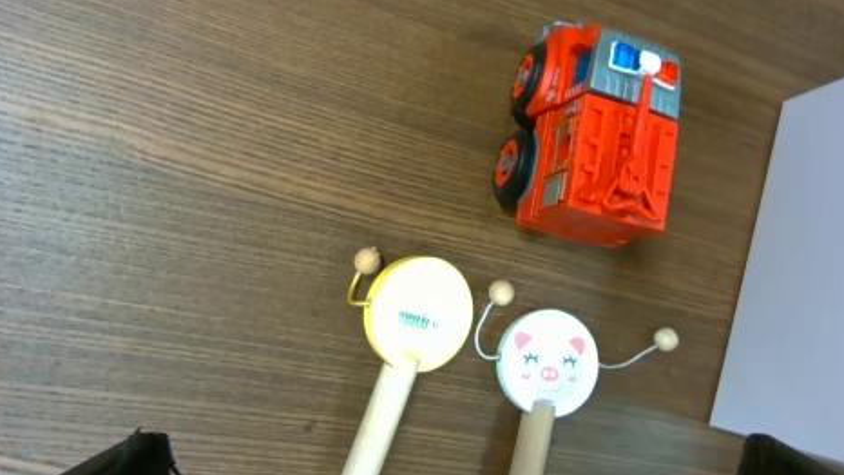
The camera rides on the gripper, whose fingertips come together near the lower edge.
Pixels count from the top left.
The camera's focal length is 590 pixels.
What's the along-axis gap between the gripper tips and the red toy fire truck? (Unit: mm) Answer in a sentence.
In the gripper's forward direction, the gap from the tips to the red toy fire truck measures 145 mm.
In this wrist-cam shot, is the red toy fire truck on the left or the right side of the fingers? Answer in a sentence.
Aligning the TCP with the red toy fire truck requires a shift to the right.
